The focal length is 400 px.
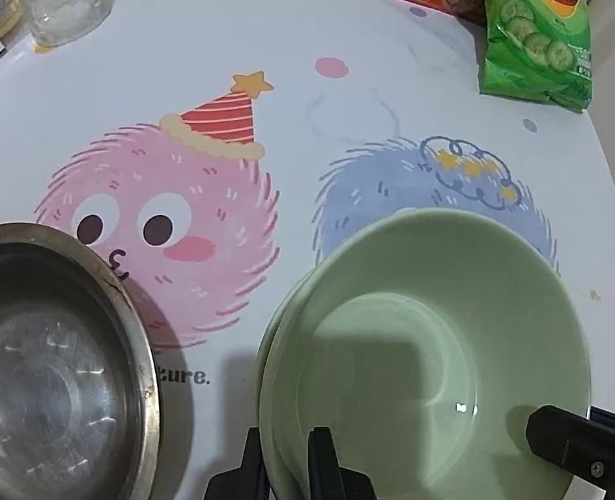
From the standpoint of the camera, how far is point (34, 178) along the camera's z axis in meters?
0.236

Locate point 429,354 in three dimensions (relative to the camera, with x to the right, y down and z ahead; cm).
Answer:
(5.1, 4.2, 15.7)

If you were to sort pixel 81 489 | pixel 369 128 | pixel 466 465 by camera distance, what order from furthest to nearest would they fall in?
pixel 369 128 → pixel 81 489 → pixel 466 465

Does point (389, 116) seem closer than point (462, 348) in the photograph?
No

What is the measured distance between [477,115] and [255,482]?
0.310 metres

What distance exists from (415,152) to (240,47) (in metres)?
0.158

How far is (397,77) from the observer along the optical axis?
0.297 metres

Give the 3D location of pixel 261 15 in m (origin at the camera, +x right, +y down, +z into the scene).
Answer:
(-0.036, -0.209, 0.309)

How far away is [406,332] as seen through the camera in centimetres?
15.7

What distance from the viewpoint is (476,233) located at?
4.91 inches

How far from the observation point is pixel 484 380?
15.3cm

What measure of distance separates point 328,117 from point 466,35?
7.71 inches

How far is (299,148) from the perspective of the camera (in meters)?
0.262

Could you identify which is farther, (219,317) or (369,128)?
(369,128)

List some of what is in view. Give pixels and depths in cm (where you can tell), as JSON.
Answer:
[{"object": "steel bowl", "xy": [25, 394], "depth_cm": 18.5}, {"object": "green chip bag", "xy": [533, 16]}, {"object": "green bowl", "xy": [426, 362], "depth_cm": 15.6}]

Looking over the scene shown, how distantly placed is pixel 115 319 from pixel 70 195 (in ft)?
0.409

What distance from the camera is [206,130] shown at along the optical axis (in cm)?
26.0

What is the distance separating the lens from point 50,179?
0.237 meters
